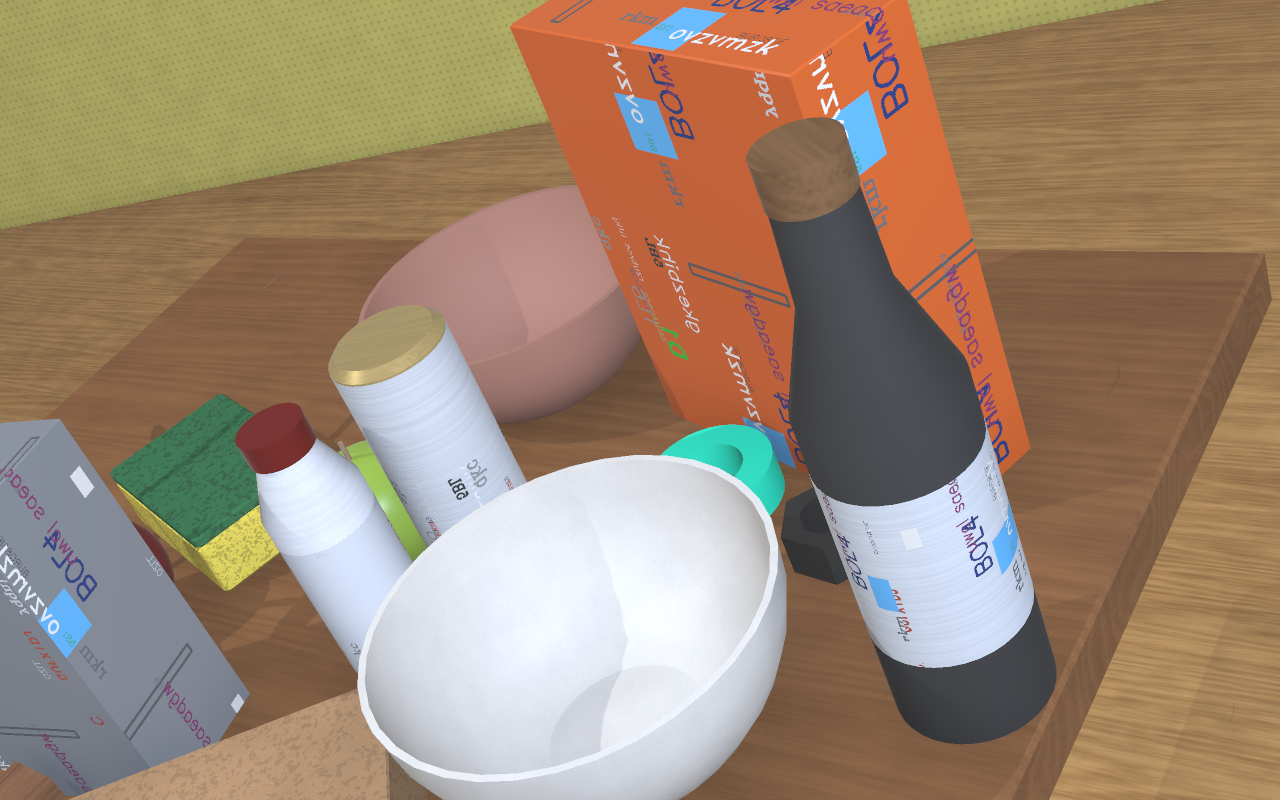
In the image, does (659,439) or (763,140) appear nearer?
(763,140)

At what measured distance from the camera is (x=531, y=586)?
0.681 metres

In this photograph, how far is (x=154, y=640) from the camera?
69.7 cm

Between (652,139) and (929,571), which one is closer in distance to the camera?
(929,571)

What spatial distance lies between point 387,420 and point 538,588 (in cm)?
9.3

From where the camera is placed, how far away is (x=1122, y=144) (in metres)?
2.574

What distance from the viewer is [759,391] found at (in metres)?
0.720

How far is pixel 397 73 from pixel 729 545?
293.9 centimetres

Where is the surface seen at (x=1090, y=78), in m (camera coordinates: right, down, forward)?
(0.761, -0.543, 2.773)

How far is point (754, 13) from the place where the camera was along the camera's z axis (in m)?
0.609

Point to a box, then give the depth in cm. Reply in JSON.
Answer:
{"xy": [694, 203], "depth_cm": 66.1}

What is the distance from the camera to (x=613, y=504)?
674 millimetres

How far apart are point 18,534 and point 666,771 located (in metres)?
0.274

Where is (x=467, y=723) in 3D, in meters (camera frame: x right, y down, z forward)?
(-0.068, 0.127, 0.647)

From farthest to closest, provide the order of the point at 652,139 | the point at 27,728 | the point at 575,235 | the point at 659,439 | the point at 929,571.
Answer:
the point at 575,235
the point at 659,439
the point at 27,728
the point at 652,139
the point at 929,571

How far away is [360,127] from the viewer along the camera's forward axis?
3.555 metres

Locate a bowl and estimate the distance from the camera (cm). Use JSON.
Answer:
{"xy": [520, 298], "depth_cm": 91.2}

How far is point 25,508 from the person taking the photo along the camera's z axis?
2.101 feet

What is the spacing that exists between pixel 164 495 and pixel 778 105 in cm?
42.5
